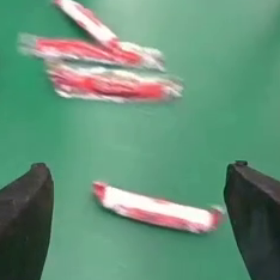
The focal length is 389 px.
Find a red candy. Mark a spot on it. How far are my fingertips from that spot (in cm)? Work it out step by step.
Where the fingertips would meet: pixel (142, 180), depth ≈ 11.0 cm
Red candy: pixel (157, 211), depth ≈ 22.3 cm
Ahead = object depth − fingertip depth = 22.3 − 11.0 = 11.3 cm
Right of the fingertips ≈ 1.9 cm
Down from the fingertips ≈ 3.7 cm
Straight-line distance = √(ahead² + right² + down²) = √(11.3² + 1.9² + 3.7²) = 12.0 cm
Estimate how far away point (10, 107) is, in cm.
26.0
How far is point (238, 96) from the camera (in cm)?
31.6
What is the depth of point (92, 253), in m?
0.208
